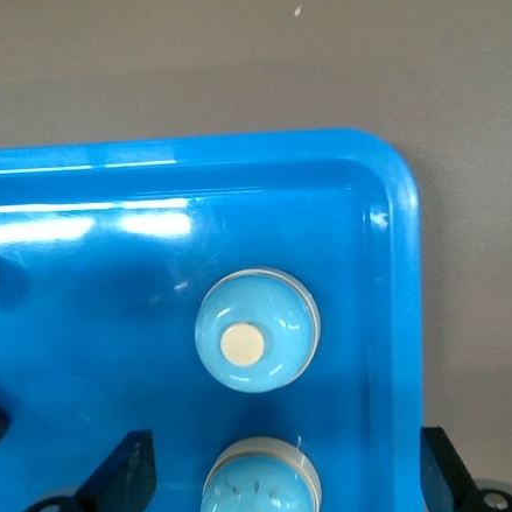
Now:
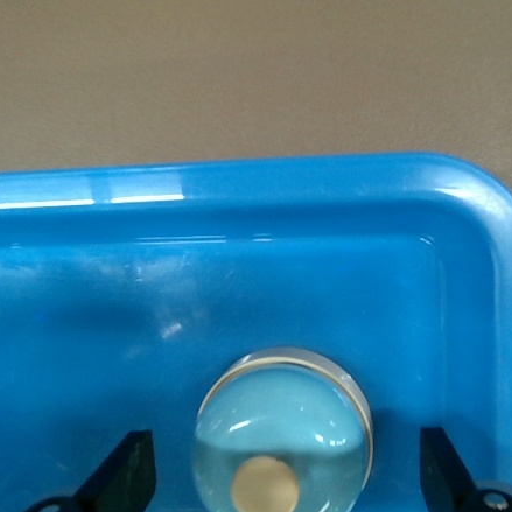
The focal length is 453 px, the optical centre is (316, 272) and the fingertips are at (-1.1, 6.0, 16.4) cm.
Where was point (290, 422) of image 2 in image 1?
[262, 307]
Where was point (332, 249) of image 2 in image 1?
[290, 198]
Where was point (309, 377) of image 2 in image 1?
[276, 282]
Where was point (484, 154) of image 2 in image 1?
[392, 131]
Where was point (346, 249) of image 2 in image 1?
[300, 197]
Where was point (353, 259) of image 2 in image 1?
[305, 205]
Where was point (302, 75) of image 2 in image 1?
[269, 77]
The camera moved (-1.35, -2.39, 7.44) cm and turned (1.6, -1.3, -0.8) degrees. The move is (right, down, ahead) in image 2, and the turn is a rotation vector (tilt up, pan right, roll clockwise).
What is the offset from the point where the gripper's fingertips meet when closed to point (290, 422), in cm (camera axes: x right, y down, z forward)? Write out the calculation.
In image 1: (262, 307)
Lens distortion: small
With the camera's turn undone = (262, 307) rotated by (-1.6, 1.3, 0.8) degrees = (272, 319)
Parallax in y = 319 - 422 = -103 px
Pixels from centre = 319 - 272 = 47 px
Depth = (focal length * move down - pixels from centre * move ahead) / parallax = (453 * (-2.39) - 47 * 7.44) / (-103) = (-1082.67 - 349.68) / (-103) = -1432.35 / (-103) = 13.9 cm
Right of the camera = (x - centre x) * depth / focal length = (290 - 316) * 13.9 / 453 = -0.8 cm
Down from the camera = (y - centre y) * depth / focal length = (422 - 272) * 13.9 / 453 = 4.6 cm
From the fingertips = (right, down, depth) - fingertips = (-0.8, 4.6, 13.9) - (-1.1, 6.0, 16.4) = (0.3, -1.4, -2.5) cm
Is that point where the fingertips would close? maybe
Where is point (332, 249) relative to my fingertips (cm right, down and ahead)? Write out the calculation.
In image 1: (290, 198)
Lens distortion: small
With the camera's turn undone = (290, 198) rotated by (-1.6, 1.3, 0.8) degrees = (301, 211)
Parallax in y = 211 - 249 = -38 px
Pixels from centre = 211 - 272 = -61 px
Depth = (focal length * move down - pixels from centre * move ahead) / parallax = (453 * (-2.39) - (-61) * 7.44) / (-38) = (-1082.67 - (-453.84)) / (-38) = -628.83 / (-38) = 16.5 cm
Right of the camera = (x - centre x) * depth / focal length = (332 - 316) * 16.5 / 453 = 0.6 cm
Down from the camera = (y - centre y) * depth / focal length = (249 - 272) * 16.5 / 453 = -0.8 cm
From the fingertips = (right, down, depth) - fingertips = (0.6, -0.8, 16.5) - (-1.1, 6.0, 16.4) = (1.7, -6.8, 0.1) cm
Is that point where the fingertips would close? no
